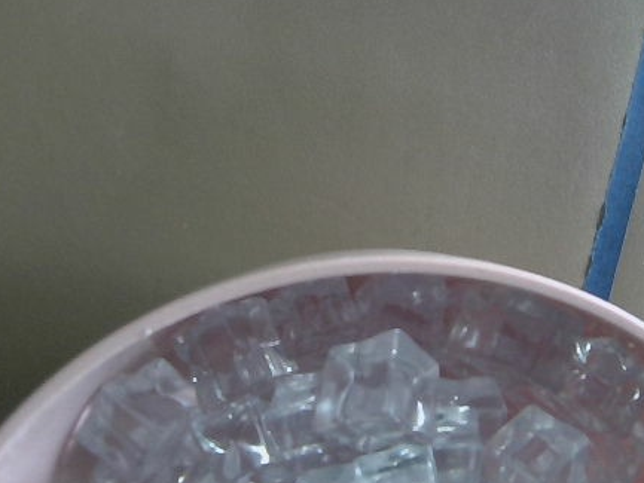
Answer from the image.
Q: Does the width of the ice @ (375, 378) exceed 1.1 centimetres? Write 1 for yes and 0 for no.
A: 1
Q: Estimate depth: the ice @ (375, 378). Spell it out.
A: Seventeen centimetres.
